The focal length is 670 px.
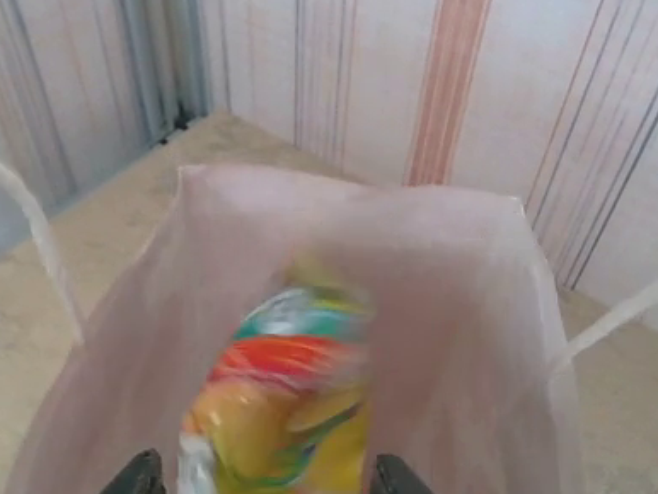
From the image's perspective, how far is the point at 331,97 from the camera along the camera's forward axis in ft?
1.945

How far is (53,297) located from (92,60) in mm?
237

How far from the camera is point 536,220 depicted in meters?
0.535

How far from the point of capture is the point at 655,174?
1.492ft

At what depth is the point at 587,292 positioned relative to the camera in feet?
1.781

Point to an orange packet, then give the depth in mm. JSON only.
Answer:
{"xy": [277, 419], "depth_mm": 115}

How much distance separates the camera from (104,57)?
0.627 meters

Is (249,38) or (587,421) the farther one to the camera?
(249,38)

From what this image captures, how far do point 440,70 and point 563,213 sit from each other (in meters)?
0.139

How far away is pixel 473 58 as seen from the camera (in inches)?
19.15

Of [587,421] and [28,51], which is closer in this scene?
[587,421]

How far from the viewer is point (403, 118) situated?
55.7cm

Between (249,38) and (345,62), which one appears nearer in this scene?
(345,62)

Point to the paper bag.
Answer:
[473,300]

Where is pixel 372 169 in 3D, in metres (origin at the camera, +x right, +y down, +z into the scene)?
(0.038, -0.070, 0.614)

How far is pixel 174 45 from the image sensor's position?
65.7 centimetres

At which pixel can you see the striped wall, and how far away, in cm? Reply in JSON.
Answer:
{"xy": [473, 11], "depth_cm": 46.5}

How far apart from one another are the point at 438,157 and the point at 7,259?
1.214 feet

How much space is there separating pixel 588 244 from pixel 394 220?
0.326 meters

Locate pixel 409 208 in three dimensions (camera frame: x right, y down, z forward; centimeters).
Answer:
(2.7, -1.3, 23.6)
